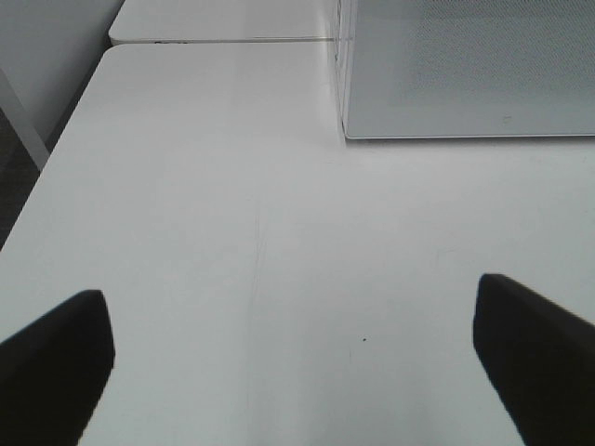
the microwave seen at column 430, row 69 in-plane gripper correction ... 14.1 centimeters right, 3.3 centimeters up.
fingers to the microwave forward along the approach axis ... 37.7 centimeters.
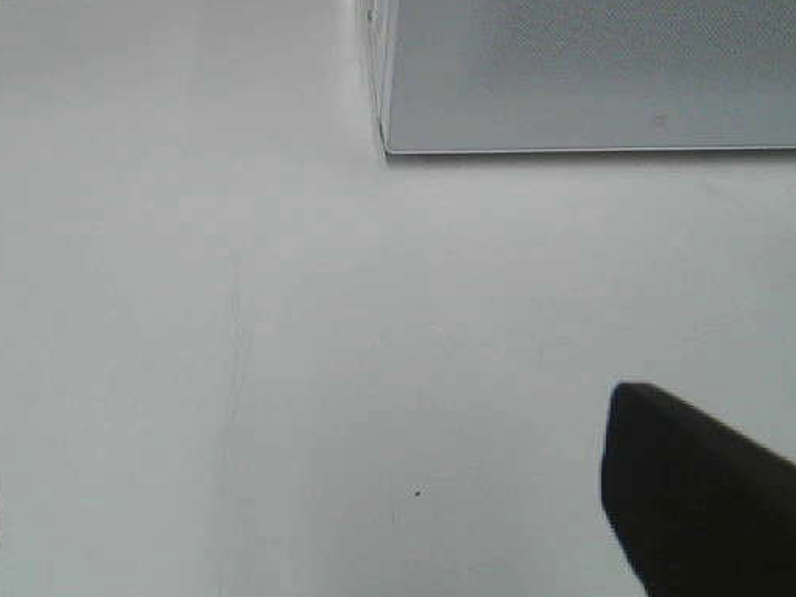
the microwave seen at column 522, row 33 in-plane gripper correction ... 13.6 centimeters right, 3.5 centimeters up.
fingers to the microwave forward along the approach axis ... 37.6 centimeters.
